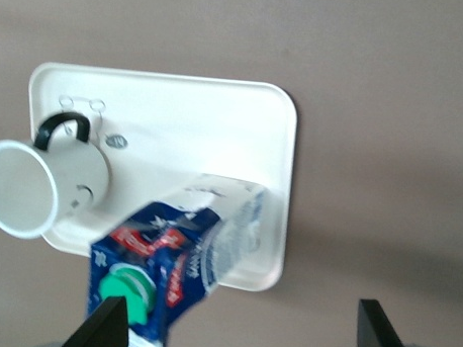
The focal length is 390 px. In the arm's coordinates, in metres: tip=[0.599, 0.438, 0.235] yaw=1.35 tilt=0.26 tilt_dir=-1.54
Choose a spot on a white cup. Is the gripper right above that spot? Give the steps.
White cup: at (34, 184)
Going straight down, the gripper lands at: (319, 183)
Error right in the picture ≈ -0.308 m
Error up in the picture ≈ -0.006 m
Picture right, in the arm's axes = (cos(yaw), sin(yaw)) = (cos(1.35), sin(1.35)) = (0.219, 0.976)
Picture up, in the arm's axes = (-sin(yaw), cos(yaw)) = (-0.976, 0.219)
Move = error right × picture right + error up × picture up = -0.308 × (0.219, 0.976) + (-0.006) × (-0.976, 0.219) = (-0.062, -0.302) m
Goal = tip + move = (0.599, 0.438) + (-0.062, -0.302) = (0.537, 0.136) m
Distance to move = √((-0.062)² + (-0.302)²) = 0.308 m
Lined up (within 0.02 m)? 0.308 ≥ 0.02, so no
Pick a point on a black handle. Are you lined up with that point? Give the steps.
Black handle: at (45, 128)
Going straight down, the gripper lands at: (319, 183)
Error right in the picture ≈ -0.252 m
Error up in the picture ≈ 0.059 m
Picture right, in the arm's axes = (cos(yaw), sin(yaw)) = (cos(1.35), sin(1.35)) = (0.219, 0.976)
Picture up, in the arm's axes = (-sin(yaw), cos(yaw)) = (-0.976, 0.219)
Move = error right × picture right + error up × picture up = -0.252 × (0.219, 0.976) + 0.059 × (-0.976, 0.219) = (-0.113, -0.233) m
Goal = tip + move = (0.599, 0.438) + (-0.113, -0.233) = (0.486, 0.205) m
Distance to move = √((-0.113)² + (-0.233)²) = 0.259 m
Lined up (within 0.02 m)? 0.259 ≥ 0.02, so no
